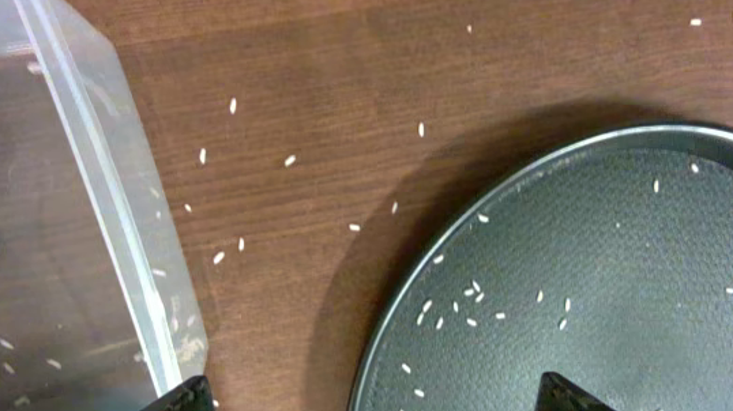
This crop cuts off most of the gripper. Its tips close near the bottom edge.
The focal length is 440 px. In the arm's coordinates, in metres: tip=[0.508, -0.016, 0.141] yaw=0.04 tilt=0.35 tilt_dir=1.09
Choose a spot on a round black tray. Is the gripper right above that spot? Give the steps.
Round black tray: pixel (623, 270)
Where the gripper would land: (327, 261)
Error right in the image ≈ 0.182 m
Error up in the image ≈ -0.010 m
Image right, in the arm's axes = (cos(yaw), sin(yaw)) = (cos(0.04), sin(0.04)) = (0.999, 0.040)
Image up, in the arm's axes = (-sin(yaw), cos(yaw)) = (-0.040, 0.999)
Move = error right × image right + error up × image up = 0.182 × (0.999, 0.040) + (-0.010) × (-0.040, 0.999) = (0.182, -0.003) m
New position = tip + move = (0.508, -0.016) + (0.182, -0.003) = (0.690, -0.019) m
Length of the move = √(0.182² + (-0.003)²) = 0.182 m
Lined up (within 0.02 m)? 0.182 ≥ 0.02, so no
